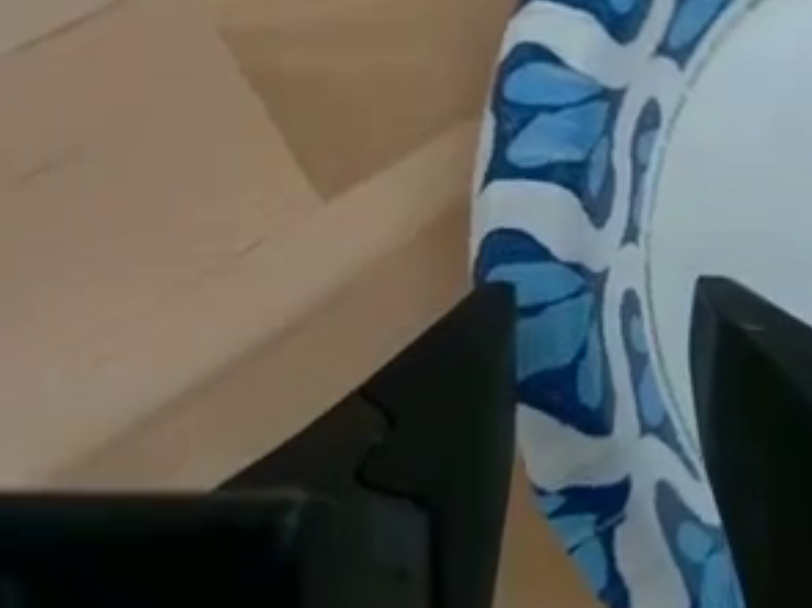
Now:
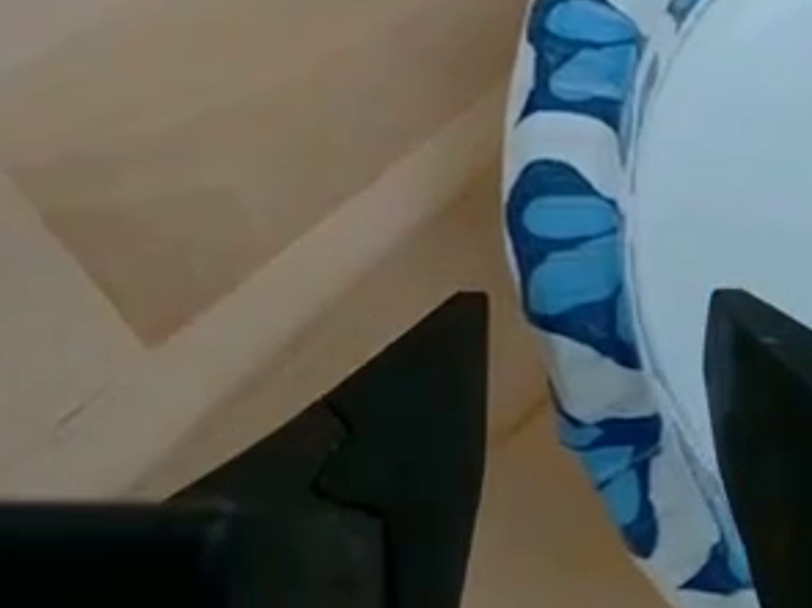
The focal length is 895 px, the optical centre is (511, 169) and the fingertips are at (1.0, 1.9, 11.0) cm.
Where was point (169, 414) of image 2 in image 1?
[335, 262]
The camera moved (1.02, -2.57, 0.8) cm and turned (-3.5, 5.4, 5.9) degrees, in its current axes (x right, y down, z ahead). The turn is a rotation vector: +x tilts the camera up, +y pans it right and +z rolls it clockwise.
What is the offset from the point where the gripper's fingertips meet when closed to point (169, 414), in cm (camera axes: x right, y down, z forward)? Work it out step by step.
Same point in image 1: (335, 262)
Lens distortion: small
Corrected for the turn = (335, 262) rotated by (3.5, -5.4, -5.9) degrees = (255, 231)
Parallax in y = 231 − 414 = -183 px
Pixels from centre = 231 − 169 = 62 px
Depth = (focal length × move down − pixels from centre × move ahead) / parallax = (895 × (-2.57) − 62 × 0.8) / (-183) = (-2300.15 − 49.6) / (-183) = -2349.75 / (-183) = 12.8 cm
Right of the camera = (x − centre x) × depth / focal length = (169 − 511) × 12.8 / 895 = -4.9 cm
Down from the camera = (y − centre y) × depth / focal length = (414 − 169) × 12.8 / 895 = 3.5 cm
From the fingertips = (right, down, depth) − fingertips = (-4.9, 3.5, 12.8) − (1.0, 1.9, 11.0) = (-5.9, 1.6, 1.8) cm
Would closing now pinch that exact spot? no
